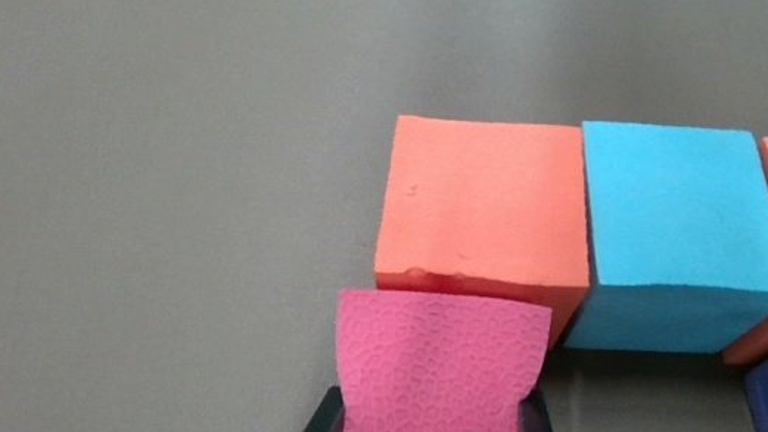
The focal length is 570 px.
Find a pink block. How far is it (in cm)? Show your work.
Location: (438, 369)
Edge pixels: (345, 412), (518, 426)
Apparent span = √((518 - 345)² + (426 - 412)²) = 174 px
Physical span ≈ 4.2 cm
Depth = focal length × physical span / apparent span = 570 × 4.2 / 174 = 13.8 cm
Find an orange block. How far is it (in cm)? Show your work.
Location: (484, 218)
Edge pixels: (383, 206), (585, 239)
Apparent span = √((585 - 383)² + (239 - 206)²) = 205 px
Physical span ≈ 6.1 cm
Depth = focal length × physical span / apparent span = 570 × 6.1 / 205 = 17.0 cm
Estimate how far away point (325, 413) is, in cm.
14.3
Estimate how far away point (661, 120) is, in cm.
27.3
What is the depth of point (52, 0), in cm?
29.8
